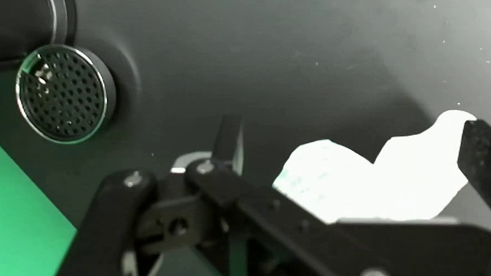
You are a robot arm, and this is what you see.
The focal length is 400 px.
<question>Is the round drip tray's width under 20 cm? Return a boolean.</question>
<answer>true</answer>
